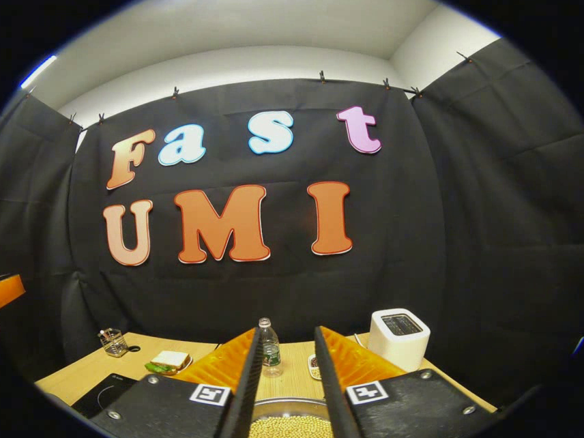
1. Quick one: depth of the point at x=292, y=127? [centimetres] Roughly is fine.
85 cm.
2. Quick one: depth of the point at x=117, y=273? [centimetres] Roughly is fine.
68 cm.
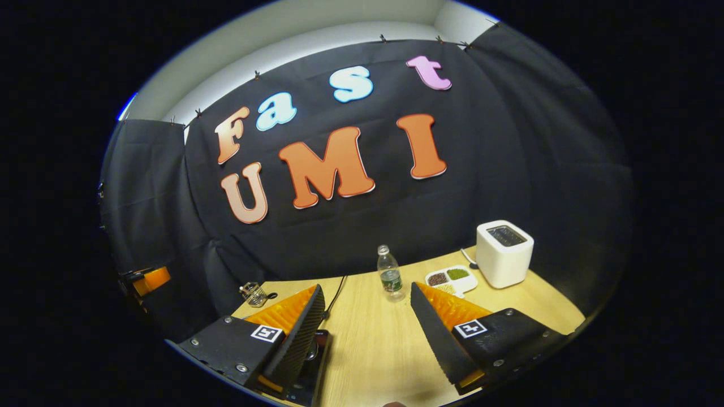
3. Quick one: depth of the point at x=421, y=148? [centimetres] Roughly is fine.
66 cm.
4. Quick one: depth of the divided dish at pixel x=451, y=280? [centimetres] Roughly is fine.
49 cm.
